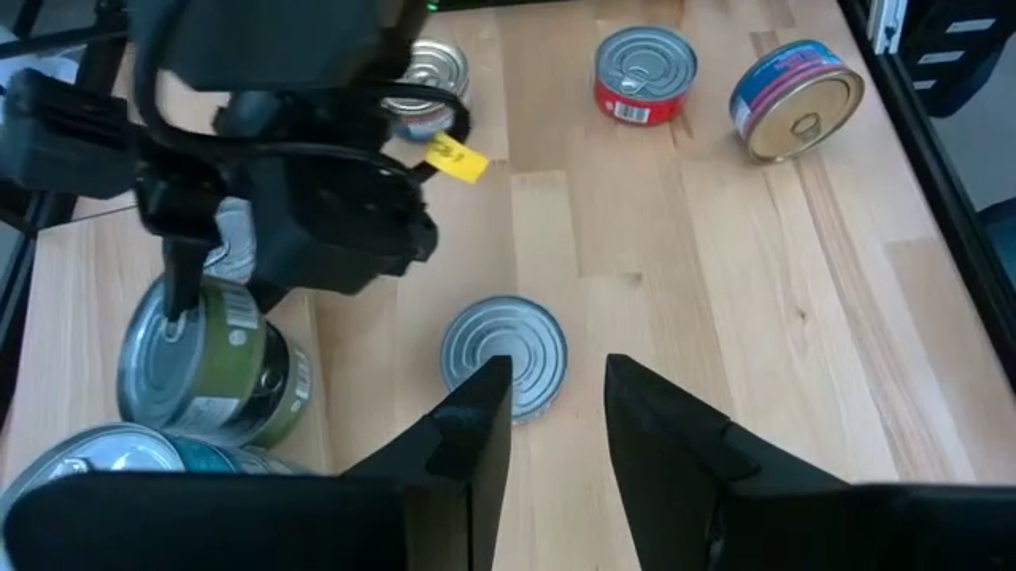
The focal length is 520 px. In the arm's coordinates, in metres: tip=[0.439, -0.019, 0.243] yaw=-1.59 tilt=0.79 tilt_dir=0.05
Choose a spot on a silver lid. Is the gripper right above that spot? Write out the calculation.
Silver lid: at (505, 325)
Where the gripper would land: (556, 482)
Offset right in the image ≈ -0.031 m
Offset up in the image ≈ 0.097 m
Image right, in the arm's axes = (cos(yaw), sin(yaw)) = (cos(-1.59), sin(-1.59)) = (-0.019, -1.000)
Image up, in the arm's axes = (-sin(yaw), cos(yaw)) = (1.000, -0.019)
Move = offset right × image right + offset up × image up = -0.031 × (-0.019, -1.000) + 0.097 × (1.000, -0.019) = (0.098, 0.029) m
Goal = tip + move = (0.439, -0.019) + (0.098, 0.029) = (0.537, 0.010) m
Length of the move = √(0.098² + 0.029²) = 0.102 m
Lined up (within 0.02 m)? 0.102 ≥ 0.02, so no
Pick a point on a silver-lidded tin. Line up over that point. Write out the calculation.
Silver-lidded tin: at (438, 65)
Where the gripper would land: (556, 482)
Offset right in the image ≈ -0.086 m
Offset up in the image ≈ 0.321 m
Image right, in the arm's axes = (cos(yaw), sin(yaw)) = (cos(-1.59), sin(-1.59)) = (-0.019, -1.000)
Image up, in the arm's axes = (-sin(yaw), cos(yaw)) = (1.000, -0.019)
Move = offset right × image right + offset up × image up = -0.086 × (-0.019, -1.000) + 0.321 × (1.000, -0.019) = (0.323, 0.080) m
Goal = tip + move = (0.439, -0.019) + (0.323, 0.080) = (0.762, 0.061) m
Length of the move = √(0.323² + 0.080²) = 0.333 m
Already lined up (within 0.02 m)? 0.333 ≥ 0.02, so no
